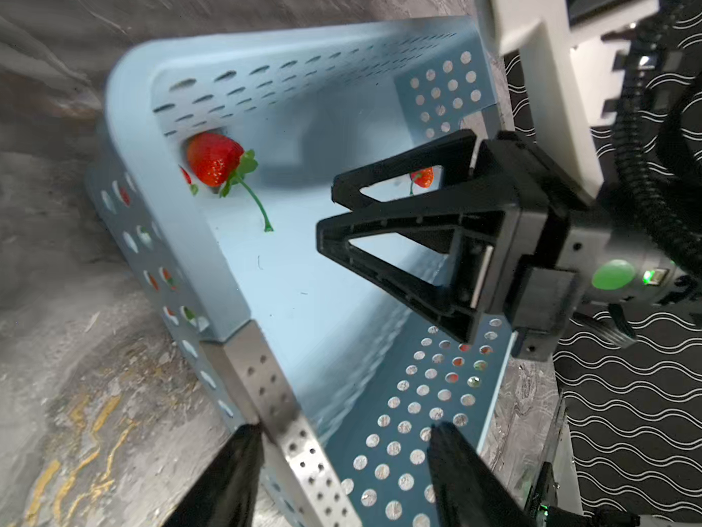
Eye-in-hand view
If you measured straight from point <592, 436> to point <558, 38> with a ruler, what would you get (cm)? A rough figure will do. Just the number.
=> 85
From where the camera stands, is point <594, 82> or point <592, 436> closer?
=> point <594, 82>
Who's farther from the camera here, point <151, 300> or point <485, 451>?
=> point <485, 451>
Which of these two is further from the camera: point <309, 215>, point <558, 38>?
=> point <309, 215>
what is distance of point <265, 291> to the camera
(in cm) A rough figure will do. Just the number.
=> 19
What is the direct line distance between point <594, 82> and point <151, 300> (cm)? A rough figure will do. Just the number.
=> 20
